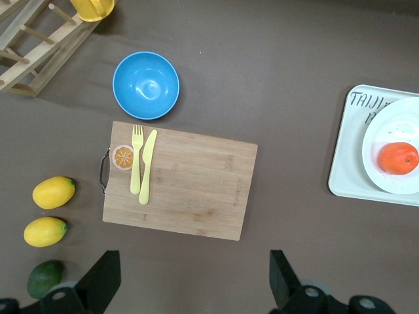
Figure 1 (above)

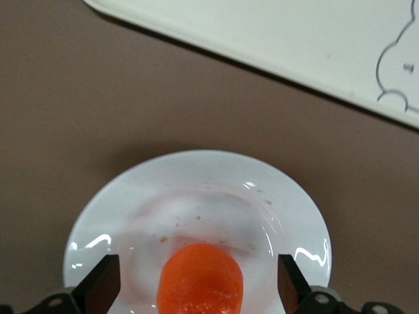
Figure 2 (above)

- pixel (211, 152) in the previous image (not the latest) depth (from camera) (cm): 58.3
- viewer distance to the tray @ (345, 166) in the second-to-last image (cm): 61.2
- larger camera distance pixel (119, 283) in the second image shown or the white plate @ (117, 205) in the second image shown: white plate @ (117, 205) in the second image shown
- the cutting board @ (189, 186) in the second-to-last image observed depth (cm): 59.3
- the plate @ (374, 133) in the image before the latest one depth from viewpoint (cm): 60.4
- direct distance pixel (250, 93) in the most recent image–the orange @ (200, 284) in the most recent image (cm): 16.0
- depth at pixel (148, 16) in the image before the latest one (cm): 54.9
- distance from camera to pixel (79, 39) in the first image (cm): 53.6
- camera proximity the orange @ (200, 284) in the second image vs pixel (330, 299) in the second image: pixel (330, 299) in the second image
